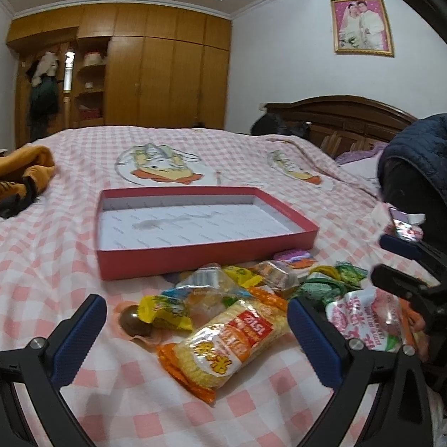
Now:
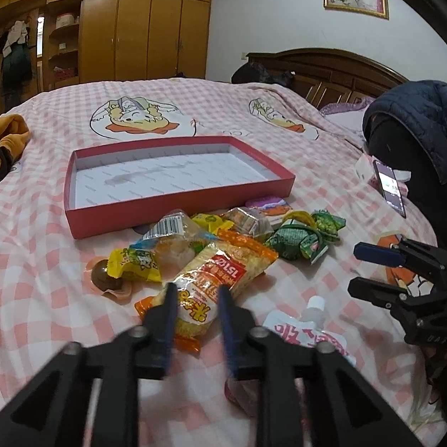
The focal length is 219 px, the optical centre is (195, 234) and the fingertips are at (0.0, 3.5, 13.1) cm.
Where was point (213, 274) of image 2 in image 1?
[240, 329]
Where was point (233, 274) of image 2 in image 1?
[259, 332]
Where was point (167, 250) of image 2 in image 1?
[199, 302]
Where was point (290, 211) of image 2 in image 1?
[316, 265]
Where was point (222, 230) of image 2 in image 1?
[254, 288]
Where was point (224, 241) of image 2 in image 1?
[255, 299]
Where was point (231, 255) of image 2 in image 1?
[259, 313]
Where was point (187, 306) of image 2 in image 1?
[209, 357]
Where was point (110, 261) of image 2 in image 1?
[140, 306]
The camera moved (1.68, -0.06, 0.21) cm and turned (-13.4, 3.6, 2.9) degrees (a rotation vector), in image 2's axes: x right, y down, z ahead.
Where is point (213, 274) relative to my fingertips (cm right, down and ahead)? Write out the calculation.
Same point in image 1: (240, 329)
Lens distortion: too large to triangulate
Estimated depth ≈ 14.5 cm
Right of the camera = (x − centre x) × depth / focal length = (213 − 195) × 14.5 / 219 = 1.2 cm
Down from the camera = (y − centre y) × depth / focal length = (274 − 234) × 14.5 / 219 = 2.6 cm
Offset = (right, down, depth) − fingertips = (1.2, 2.6, 14.5) − (0.0, 3.5, 13.1) = (1.2, -0.9, 1.4) cm
Between the fingers? no
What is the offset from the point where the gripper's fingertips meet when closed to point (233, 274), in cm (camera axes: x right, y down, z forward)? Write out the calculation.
Same point in image 1: (259, 332)
Lens distortion: too large to triangulate
Estimated depth ≈ 14.7 cm
Right of the camera = (x − centre x) × depth / focal length = (233 − 195) × 14.7 / 219 = 2.6 cm
Down from the camera = (y − centre y) × depth / focal length = (274 − 234) × 14.7 / 219 = 2.7 cm
Offset = (right, down, depth) − fingertips = (2.6, 2.7, 14.7) − (0.0, 3.5, 13.1) = (2.6, -0.8, 1.6) cm
Between the fingers? no
